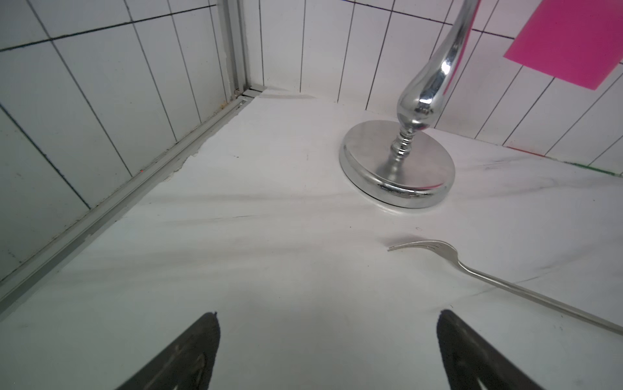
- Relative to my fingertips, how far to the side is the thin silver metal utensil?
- 0.117 m right, more or less.
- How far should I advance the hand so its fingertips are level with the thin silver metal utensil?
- The thin silver metal utensil: 0.107 m.
